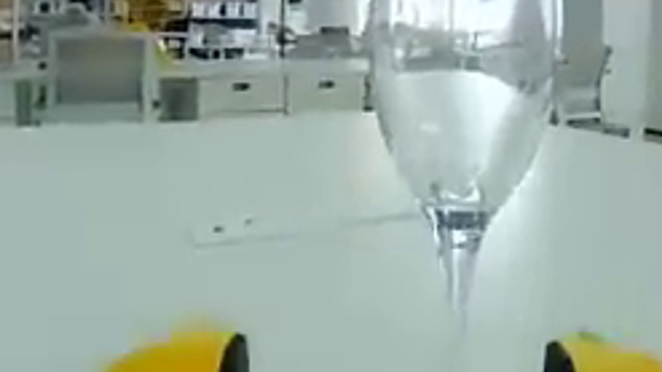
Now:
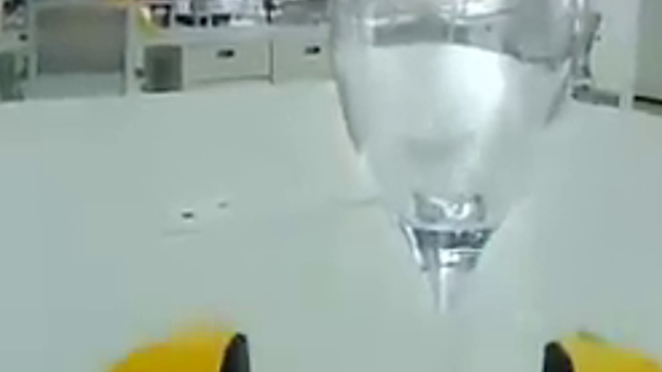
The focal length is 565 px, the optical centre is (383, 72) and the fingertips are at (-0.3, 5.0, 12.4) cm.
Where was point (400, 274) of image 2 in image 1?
[412, 280]
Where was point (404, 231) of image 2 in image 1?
[425, 213]
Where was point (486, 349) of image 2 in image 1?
[491, 344]
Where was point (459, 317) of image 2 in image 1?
[468, 312]
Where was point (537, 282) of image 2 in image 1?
[545, 293]
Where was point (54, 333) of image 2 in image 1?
[63, 341]
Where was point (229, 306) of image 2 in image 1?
[232, 311]
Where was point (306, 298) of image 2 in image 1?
[323, 302]
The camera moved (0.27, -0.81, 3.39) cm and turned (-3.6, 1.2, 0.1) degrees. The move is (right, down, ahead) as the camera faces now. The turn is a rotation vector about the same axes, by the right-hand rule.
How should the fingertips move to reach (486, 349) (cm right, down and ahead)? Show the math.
Match in image 1: (491, 344)
Lens distortion: significant, but it mostly cancels in the depth
With the camera's turn undone = (491, 344) rotated by (3.6, -1.2, -0.1) degrees = (476, 300)
Shift in y = 300 - 349 = -49 px
Pixels from centre = 300 - 72 = 228 px
Depth = (focal length × move down - pixels from centre × move ahead) / shift = (565 × (-0.81) - 228 × 3.39) / (-49) = (-457.65 - 772.92) / (-49) = -1230.57 / (-49) = 25.1 cm
Right of the camera ≈ 5.1 cm
Down from the camera ≈ 13.6 cm
Offset = (right, down, depth) - fingertips = (5.1, 13.6, 25.1) - (-0.3, 5.0, 12.4) = (5.4, 8.6, 12.7) cm
Would closing now pinch that exact spot? no
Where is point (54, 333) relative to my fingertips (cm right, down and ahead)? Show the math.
Match in image 1: (63, 341)
Lens distortion: too large to triangulate
Estimated depth ≈ 23.7 cm
Right of the camera ≈ -17.3 cm
Down from the camera ≈ 13.7 cm
Offset = (right, down, depth) - fingertips = (-17.3, 13.7, 23.7) - (-0.3, 5.0, 12.4) = (-17.0, 8.7, 11.3) cm
Would closing now pinch that exact spot? no
